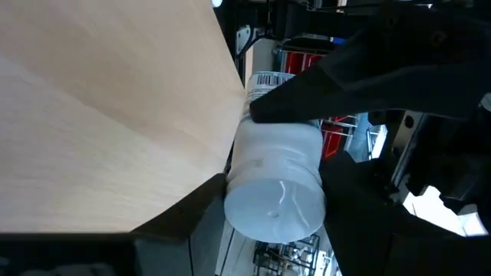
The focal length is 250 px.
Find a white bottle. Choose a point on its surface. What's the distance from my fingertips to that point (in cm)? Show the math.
Where the fingertips would meet: pixel (270, 180), depth ≈ 10.9 cm
White bottle: pixel (275, 198), depth ≈ 8.9 cm
Forward = object depth − fingertip depth = 8.9 − 10.9 = -2.0 cm
Right of the fingertips ≈ 0.0 cm
Down from the fingertips ≈ 0.3 cm
Distance = √(forward² + right² + down²) = √((-2.0)² + 0.0² + 0.3²) = 2.0 cm
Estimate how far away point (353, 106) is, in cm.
9.8
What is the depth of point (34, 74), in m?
0.081
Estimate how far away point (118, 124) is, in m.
0.120
